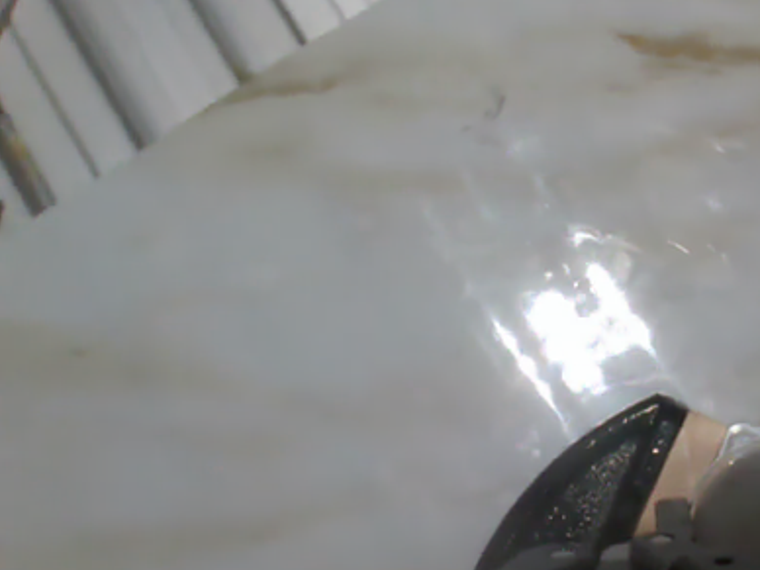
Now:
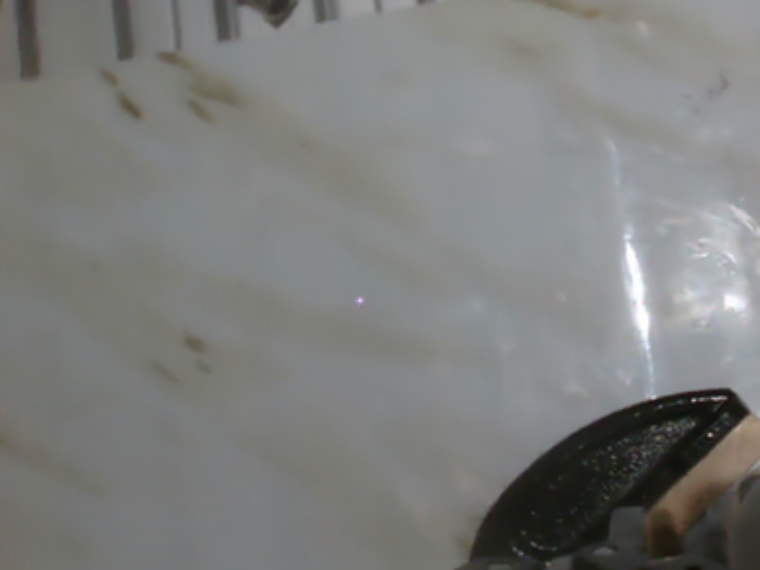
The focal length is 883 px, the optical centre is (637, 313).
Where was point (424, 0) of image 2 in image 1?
[143, 145]
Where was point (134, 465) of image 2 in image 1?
out of view
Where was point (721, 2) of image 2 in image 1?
[461, 19]
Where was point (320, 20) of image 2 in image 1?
[36, 213]
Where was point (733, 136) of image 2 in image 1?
[533, 150]
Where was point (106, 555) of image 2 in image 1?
out of view
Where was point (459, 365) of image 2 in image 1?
[344, 515]
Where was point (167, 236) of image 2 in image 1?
out of view
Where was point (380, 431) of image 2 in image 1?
out of view
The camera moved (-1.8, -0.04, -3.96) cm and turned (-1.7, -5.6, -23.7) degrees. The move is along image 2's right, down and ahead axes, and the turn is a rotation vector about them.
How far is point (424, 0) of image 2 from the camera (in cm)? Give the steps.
Match in image 1: (143, 145)
Lens distortion: small
With the camera's turn undone = (143, 145) rotated by (1.7, 5.6, 23.7) degrees = (353, -35)
Disparity in x = 353 - 424 = -71 px
Pixels from centre = 353 - 637 = -284 px
Depth = (focal length * move right - pixels from centre * move ahead) / disparity = (883 * (-1.8) - (-284) * (-3.96)) / (-71) = (-1589.4 - 1124.64) / (-71) = -2714.04 / (-71) = 38.2 cm
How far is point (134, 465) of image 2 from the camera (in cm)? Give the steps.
Match in image 1: out of view, so can't triangulate
Depth: about 36.6 cm
